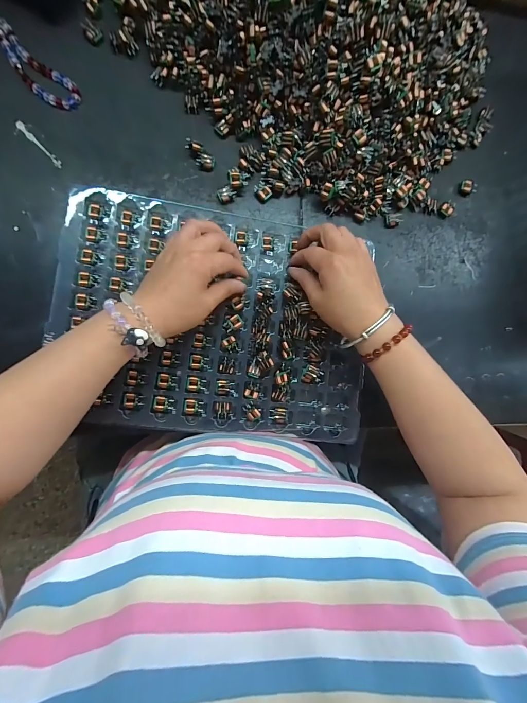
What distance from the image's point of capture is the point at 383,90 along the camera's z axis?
1.077 ft

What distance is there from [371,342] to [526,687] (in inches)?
8.65

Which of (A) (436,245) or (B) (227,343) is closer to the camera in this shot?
(B) (227,343)

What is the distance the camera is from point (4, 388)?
0.728ft

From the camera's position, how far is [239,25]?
30.8 centimetres

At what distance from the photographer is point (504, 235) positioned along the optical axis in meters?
0.404

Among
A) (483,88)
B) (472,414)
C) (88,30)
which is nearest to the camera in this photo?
(472,414)

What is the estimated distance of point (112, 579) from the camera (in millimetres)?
136

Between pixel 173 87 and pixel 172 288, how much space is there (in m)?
0.260

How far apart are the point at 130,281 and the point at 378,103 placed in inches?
12.97

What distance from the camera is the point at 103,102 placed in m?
0.331

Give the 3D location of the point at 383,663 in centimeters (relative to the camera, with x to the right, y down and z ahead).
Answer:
(5.2, 13.5, 13.2)

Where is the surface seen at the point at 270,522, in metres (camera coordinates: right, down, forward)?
(0.004, 0.094, 0.169)

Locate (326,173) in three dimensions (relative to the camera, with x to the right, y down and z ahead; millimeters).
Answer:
(72, -205, 352)

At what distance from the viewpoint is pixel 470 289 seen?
39.3 cm

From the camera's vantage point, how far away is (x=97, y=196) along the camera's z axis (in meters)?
0.316

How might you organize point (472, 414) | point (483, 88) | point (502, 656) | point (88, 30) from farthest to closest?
point (483, 88), point (88, 30), point (472, 414), point (502, 656)

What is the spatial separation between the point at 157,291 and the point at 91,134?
222 mm

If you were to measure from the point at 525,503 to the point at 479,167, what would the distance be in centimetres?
40.4

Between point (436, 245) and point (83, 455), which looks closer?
point (436, 245)

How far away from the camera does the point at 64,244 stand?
30.8cm

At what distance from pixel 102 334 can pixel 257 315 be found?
15.5cm

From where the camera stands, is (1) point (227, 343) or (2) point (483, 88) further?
(2) point (483, 88)
